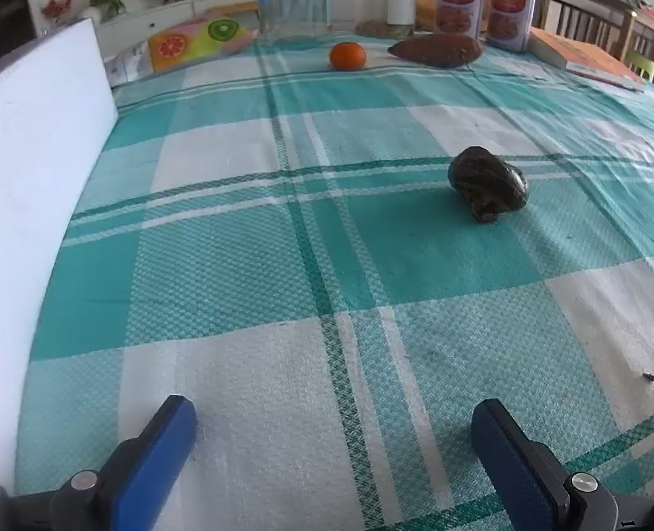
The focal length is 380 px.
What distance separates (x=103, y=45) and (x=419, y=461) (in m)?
2.978

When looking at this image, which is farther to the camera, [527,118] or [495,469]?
[527,118]

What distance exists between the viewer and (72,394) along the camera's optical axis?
114 millimetres

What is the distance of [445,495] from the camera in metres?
0.093

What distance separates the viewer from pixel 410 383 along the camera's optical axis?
0.119 metres

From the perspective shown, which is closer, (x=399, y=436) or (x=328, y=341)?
(x=399, y=436)

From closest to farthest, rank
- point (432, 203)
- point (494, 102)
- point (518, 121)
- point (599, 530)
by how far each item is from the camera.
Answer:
point (599, 530)
point (432, 203)
point (518, 121)
point (494, 102)

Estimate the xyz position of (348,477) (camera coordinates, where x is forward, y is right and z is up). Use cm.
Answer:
(9.9, 0.6, -6.2)

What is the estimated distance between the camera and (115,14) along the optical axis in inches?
76.59

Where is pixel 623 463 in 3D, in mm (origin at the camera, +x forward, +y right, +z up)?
(90, 107, -68)

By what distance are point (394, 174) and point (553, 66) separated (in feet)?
1.376

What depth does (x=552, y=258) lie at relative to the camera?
157 millimetres

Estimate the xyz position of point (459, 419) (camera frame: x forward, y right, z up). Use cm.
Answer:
(11.0, 4.3, -4.9)

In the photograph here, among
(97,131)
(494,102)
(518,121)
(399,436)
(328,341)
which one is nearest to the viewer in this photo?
(399,436)

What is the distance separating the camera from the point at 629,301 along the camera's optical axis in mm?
138

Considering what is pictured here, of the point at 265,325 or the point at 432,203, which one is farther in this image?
the point at 432,203

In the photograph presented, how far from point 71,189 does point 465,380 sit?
23.1 centimetres

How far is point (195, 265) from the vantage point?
157mm

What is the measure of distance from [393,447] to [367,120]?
211 millimetres

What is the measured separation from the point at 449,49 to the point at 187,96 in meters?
0.254

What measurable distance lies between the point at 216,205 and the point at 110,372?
98mm

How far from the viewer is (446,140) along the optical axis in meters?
0.229

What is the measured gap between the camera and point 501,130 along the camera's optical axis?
0.246 metres
